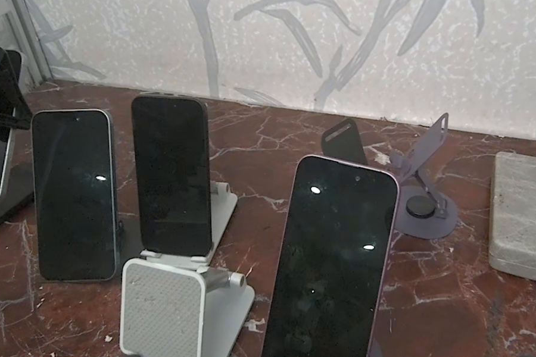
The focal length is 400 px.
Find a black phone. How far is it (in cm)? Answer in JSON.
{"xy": [345, 197], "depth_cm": 25.9}
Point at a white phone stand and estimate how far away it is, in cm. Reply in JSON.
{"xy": [186, 303], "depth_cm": 27.6}
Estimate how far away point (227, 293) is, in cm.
36.7
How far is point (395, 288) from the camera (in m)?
0.381
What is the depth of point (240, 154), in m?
0.566
